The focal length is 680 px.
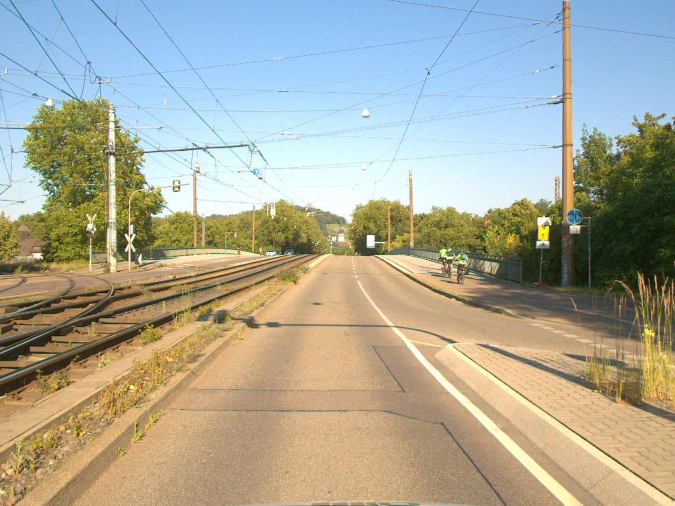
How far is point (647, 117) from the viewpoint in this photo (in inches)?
1088

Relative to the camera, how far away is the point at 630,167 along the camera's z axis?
2517 centimetres

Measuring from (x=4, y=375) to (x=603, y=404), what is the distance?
695 cm

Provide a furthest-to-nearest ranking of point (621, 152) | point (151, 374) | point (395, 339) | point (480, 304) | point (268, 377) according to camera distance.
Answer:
point (621, 152) → point (480, 304) → point (395, 339) → point (268, 377) → point (151, 374)

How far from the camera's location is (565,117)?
28947mm

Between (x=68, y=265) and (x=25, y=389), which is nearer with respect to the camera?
(x=25, y=389)

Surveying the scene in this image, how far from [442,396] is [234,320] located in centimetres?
770

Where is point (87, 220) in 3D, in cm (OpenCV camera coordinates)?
(-1855, -230, 5044)

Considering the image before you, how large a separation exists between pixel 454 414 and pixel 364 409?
902mm

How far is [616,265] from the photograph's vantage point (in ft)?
91.1

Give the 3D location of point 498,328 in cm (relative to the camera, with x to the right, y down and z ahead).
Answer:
(347, 156, 1472)

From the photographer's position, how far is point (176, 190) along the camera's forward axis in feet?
157

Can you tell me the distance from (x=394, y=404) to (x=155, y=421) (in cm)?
248

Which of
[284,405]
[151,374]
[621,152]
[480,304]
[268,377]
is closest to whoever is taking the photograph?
[284,405]

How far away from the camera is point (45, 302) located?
19.0 meters

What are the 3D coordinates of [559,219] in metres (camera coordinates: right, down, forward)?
(10.01, -1.46, 30.84)

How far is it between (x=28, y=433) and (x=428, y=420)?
346 cm

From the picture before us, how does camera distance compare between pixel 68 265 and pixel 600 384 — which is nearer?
pixel 600 384

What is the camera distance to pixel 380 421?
254 inches

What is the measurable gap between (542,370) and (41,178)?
62.6 metres

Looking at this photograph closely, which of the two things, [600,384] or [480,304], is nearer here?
[600,384]

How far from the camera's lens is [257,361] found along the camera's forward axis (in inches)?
394

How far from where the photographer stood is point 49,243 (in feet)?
200
